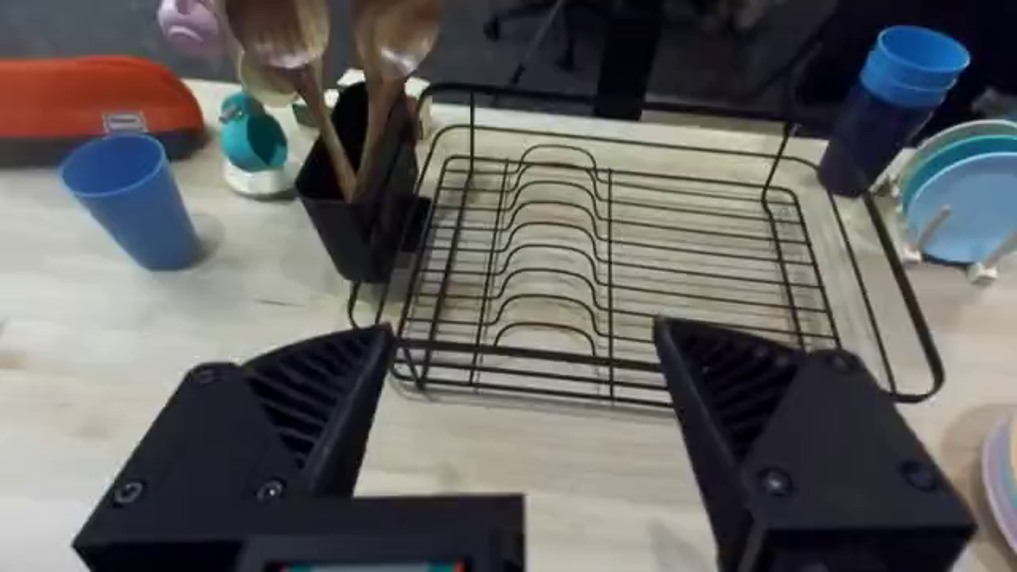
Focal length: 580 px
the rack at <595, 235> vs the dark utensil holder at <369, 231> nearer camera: The dark utensil holder
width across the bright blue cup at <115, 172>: 0.07 meters
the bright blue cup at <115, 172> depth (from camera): 0.50 meters
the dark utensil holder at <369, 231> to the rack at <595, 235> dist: 0.23 meters
